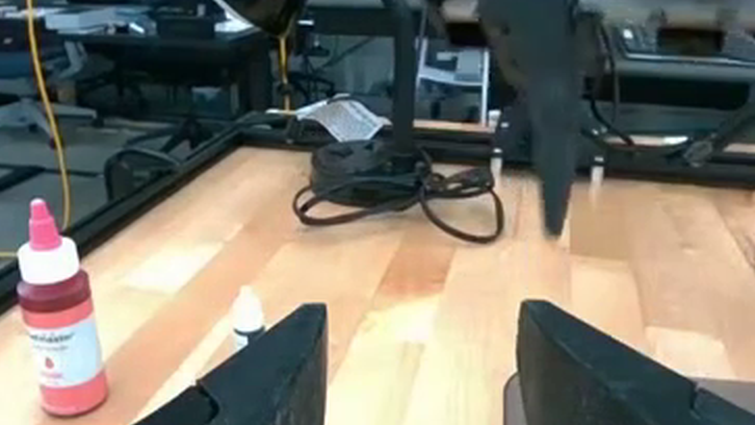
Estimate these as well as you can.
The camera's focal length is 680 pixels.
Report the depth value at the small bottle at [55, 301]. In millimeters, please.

340 mm

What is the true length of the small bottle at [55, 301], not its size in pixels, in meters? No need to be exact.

0.12 m

